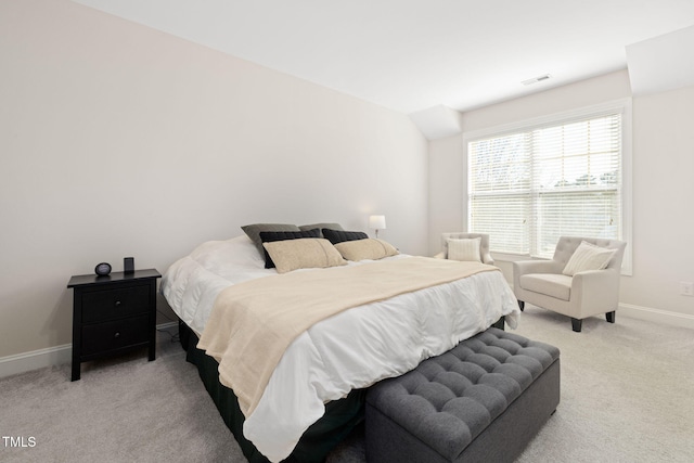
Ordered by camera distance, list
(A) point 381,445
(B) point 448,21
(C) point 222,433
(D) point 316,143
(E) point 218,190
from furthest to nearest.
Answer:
(D) point 316,143 > (E) point 218,190 > (B) point 448,21 > (C) point 222,433 > (A) point 381,445

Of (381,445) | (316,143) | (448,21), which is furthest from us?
(316,143)

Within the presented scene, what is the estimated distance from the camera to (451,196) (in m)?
5.22

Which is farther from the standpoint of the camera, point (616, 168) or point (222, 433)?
point (616, 168)

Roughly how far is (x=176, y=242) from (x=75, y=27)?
6.01ft

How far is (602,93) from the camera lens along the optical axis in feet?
12.2

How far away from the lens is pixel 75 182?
249 centimetres

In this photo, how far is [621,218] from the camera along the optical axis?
3.62 metres

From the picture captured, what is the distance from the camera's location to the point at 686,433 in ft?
5.36

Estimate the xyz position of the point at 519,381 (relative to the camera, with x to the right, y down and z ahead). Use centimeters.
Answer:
(79, 68, 145)

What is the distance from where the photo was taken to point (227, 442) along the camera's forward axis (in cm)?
157

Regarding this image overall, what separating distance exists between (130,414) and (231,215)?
191 centimetres

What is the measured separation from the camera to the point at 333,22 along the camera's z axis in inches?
106

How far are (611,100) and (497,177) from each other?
1.52 metres

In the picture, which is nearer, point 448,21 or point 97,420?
point 97,420

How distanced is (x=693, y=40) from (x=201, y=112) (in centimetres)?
454

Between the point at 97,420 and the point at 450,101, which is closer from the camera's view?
the point at 97,420

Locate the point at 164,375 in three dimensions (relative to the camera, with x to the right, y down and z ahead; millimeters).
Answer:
(-1295, 1023, 2254)

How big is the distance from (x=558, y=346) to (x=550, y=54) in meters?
2.84

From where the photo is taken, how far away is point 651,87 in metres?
3.33

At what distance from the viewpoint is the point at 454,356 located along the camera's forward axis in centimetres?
170

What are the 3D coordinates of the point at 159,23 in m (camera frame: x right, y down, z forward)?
(-1.61, -1.79, 2.73)

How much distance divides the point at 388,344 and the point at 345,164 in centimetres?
313
